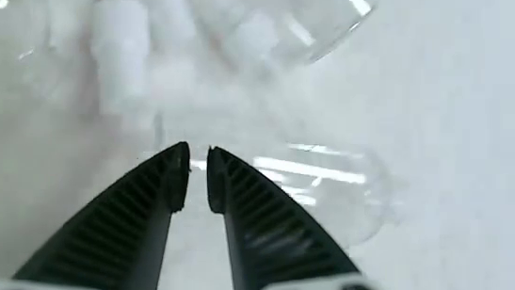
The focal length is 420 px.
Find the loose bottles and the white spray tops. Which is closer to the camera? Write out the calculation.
Loose bottles: at (327, 189), depth ≈ 20.7 cm
White spray tops: at (120, 53), depth ≈ 17.2 cm
Depths: 17.2 < 20.7
Closer to the camera: white spray tops
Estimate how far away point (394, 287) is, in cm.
20.2
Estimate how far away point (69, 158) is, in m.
0.169
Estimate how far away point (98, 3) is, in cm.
18.7
